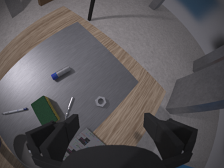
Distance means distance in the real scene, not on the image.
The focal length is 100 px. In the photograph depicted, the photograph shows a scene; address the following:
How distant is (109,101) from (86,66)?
15.6 cm

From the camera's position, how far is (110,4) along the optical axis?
160.1 centimetres

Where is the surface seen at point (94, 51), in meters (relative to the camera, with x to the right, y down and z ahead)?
(-0.071, -0.130, 0.377)

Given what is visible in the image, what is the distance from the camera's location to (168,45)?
176.9 centimetres

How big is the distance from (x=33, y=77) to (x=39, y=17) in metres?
1.649

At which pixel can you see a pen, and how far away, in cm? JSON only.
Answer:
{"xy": [15, 111], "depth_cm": 22.0}

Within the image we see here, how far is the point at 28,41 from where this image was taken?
297 millimetres

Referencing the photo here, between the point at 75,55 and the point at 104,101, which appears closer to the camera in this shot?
the point at 104,101

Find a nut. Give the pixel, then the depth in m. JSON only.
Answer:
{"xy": [102, 99], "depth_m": 0.329}

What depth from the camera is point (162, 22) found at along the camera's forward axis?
2025 mm

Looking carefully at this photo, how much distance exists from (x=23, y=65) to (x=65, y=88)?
214mm

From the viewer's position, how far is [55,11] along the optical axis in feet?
1.224

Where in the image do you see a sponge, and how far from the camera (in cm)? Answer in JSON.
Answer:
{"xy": [44, 110], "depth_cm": 23.8}

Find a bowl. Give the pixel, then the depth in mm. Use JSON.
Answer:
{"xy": [23, 147], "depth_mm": 197}

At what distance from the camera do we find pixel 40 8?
1.122 meters

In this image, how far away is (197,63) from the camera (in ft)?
5.961

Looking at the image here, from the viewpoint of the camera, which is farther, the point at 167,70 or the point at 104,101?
the point at 167,70

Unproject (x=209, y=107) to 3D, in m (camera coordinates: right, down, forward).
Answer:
(1.063, 0.256, 0.686)

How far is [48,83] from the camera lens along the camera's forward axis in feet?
0.965

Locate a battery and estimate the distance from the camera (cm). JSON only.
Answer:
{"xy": [60, 72], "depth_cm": 29.8}

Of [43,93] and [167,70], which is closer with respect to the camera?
[43,93]

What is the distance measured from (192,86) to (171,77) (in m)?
0.496
